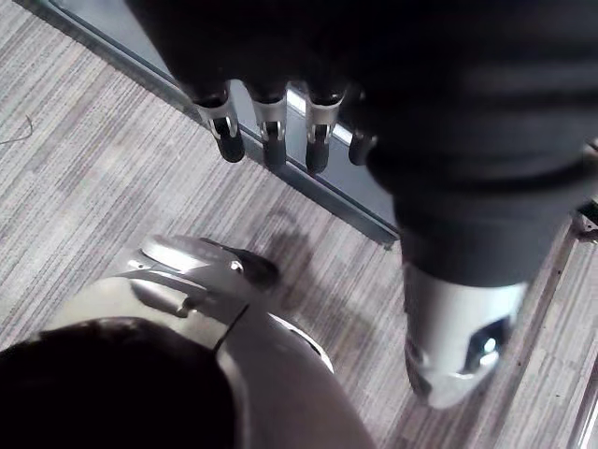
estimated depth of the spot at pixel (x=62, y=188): 0.512 m
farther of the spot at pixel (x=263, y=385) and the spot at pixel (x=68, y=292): The spot at pixel (x=68, y=292)
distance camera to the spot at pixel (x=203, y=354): 0.165 m
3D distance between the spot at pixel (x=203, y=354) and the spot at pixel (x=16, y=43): 0.728 m
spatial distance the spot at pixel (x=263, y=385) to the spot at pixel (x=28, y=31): 0.770 m
